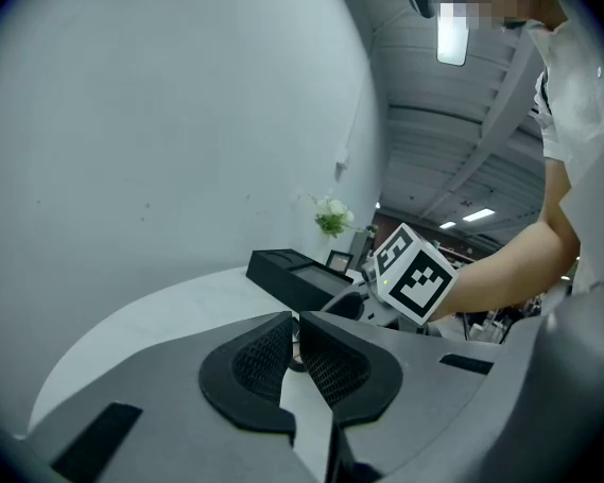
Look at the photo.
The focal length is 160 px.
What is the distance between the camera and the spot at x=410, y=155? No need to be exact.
216 cm.

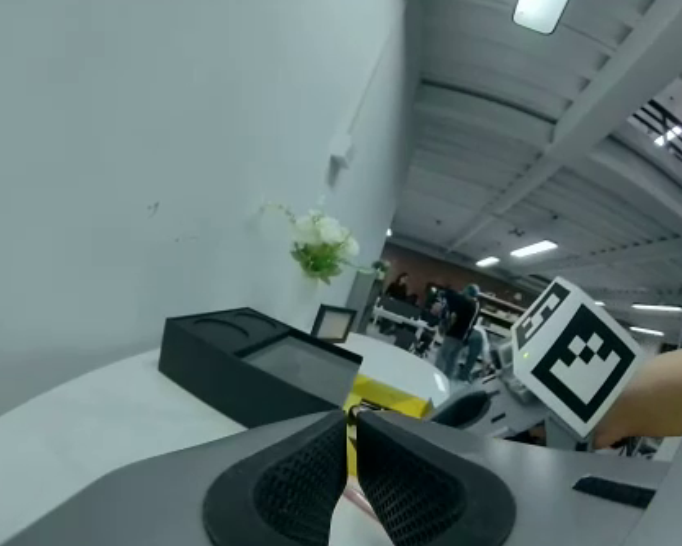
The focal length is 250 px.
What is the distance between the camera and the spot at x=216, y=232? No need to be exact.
42 cm.

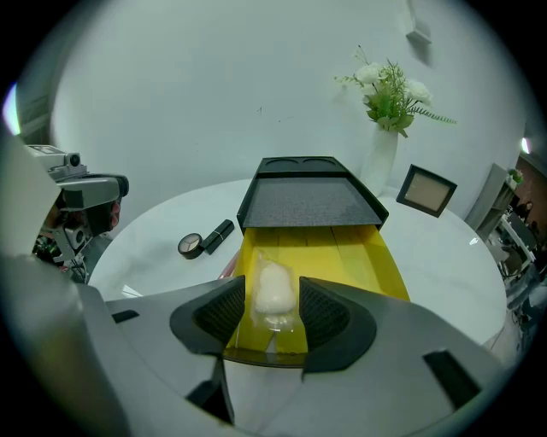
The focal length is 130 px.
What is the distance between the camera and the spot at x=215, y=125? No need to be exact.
35 cm.

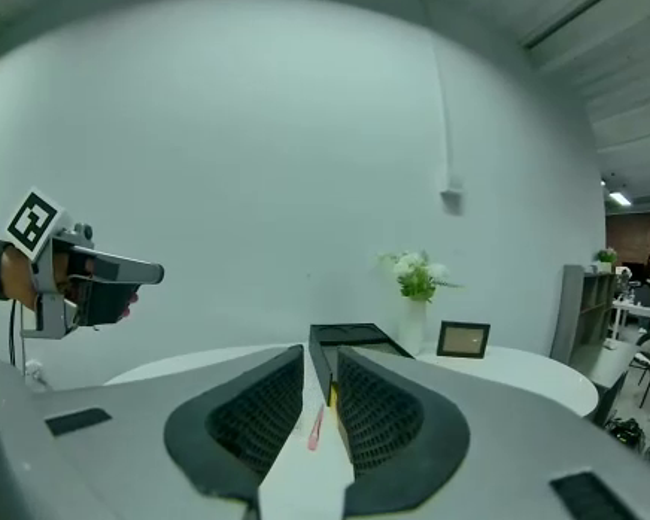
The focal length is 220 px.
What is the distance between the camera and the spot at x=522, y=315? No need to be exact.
90 cm.

